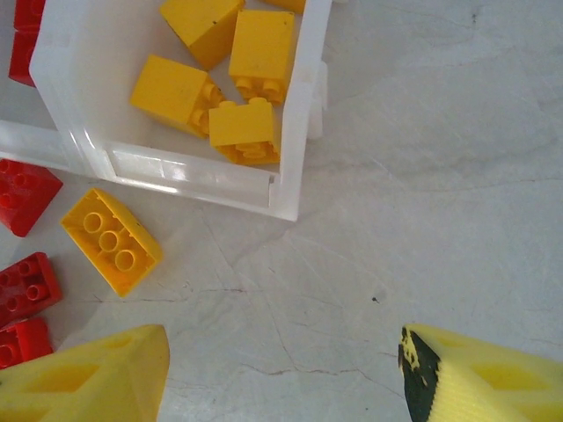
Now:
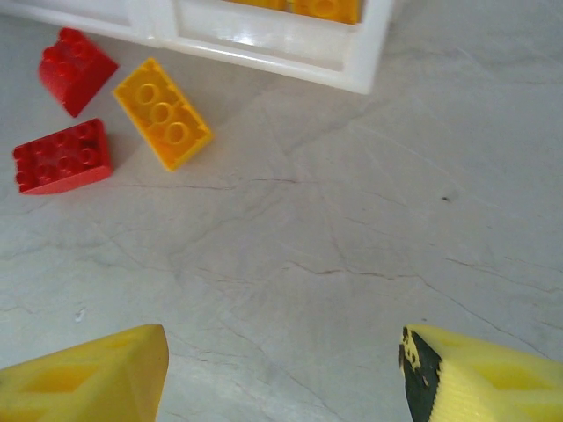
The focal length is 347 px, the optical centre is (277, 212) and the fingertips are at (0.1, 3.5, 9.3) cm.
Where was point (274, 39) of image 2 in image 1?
[205, 180]
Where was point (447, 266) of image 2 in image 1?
[381, 359]
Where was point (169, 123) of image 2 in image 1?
[117, 251]
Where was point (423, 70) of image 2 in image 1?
[345, 181]
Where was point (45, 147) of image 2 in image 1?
out of view
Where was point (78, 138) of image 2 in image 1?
[22, 276]
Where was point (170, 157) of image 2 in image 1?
[121, 285]
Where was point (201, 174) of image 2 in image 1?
[155, 288]
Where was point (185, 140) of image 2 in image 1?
[134, 267]
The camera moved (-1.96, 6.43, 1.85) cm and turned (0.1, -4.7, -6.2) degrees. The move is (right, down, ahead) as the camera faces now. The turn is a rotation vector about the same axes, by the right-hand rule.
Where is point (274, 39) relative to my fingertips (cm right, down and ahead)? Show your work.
Match in image 1: (205, 180)
Lens distortion: small
With the camera's turn undone = (205, 180) rotated by (-0.1, 4.7, 6.2) degrees = (238, 175)
Disparity in y = 175 - 39 = 136 px
Pixels from centre = 175 - 212 = -37 px
Depth = (focal length * move down - pixels from centre * move ahead) / disparity = (347 * 6.43 - (-37) * 1.85) / 136 = (2231.21 - (-68.45)) / 136 = 2299.66 / 136 = 16.9 cm
Right of the camera = (x - centre x) * depth / focal length = (274 - 277) * 16.9 / 347 = -0.1 cm
Down from the camera = (y - centre y) * depth / focal length = (39 - 212) * 16.9 / 347 = -8.4 cm
From the fingertips = (right, down, depth) - fingertips = (-0.1, -8.4, 16.9) - (0.1, 3.5, 9.3) = (-0.2, -11.9, 7.6) cm
If I closed now, would that point be between the fingertips? no
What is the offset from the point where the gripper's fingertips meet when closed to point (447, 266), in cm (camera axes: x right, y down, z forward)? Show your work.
Match in image 1: (381, 359)
Lens distortion: small
With the camera's turn undone = (381, 359) rotated by (-0.1, 4.7, 6.2) degrees = (396, 376)
Disparity in y = 376 - 266 = 110 px
Pixels from centre = 376 - 212 = 164 px
Depth = (focal length * move down - pixels from centre * move ahead) / disparity = (347 * 6.43 - 164 * 1.85) / 110 = (2231.21 - 303.4) / 110 = 1927.81 / 110 = 17.5 cm
Right of the camera = (x - centre x) * depth / focal length = (447 - 277) * 17.5 / 347 = 8.6 cm
Down from the camera = (y - centre y) * depth / focal length = (266 - 212) * 17.5 / 347 = 2.7 cm
From the fingertips = (right, down, depth) - fingertips = (8.6, 2.7, 17.5) - (0.1, 3.5, 9.3) = (8.5, -0.8, 8.2) cm
If I closed now, would that point be between the fingertips? no
